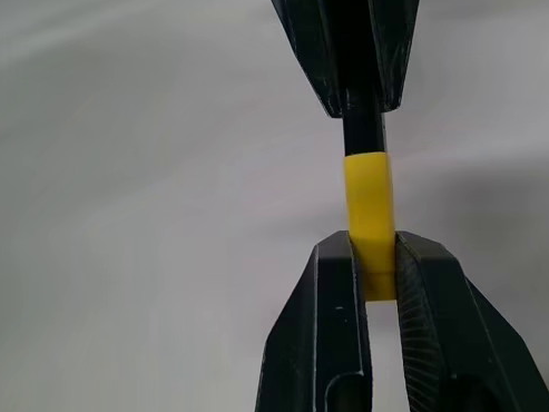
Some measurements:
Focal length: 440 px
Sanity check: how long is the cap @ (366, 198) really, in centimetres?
Around 3.1 cm long.
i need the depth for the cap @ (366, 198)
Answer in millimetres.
It's 92 mm away.
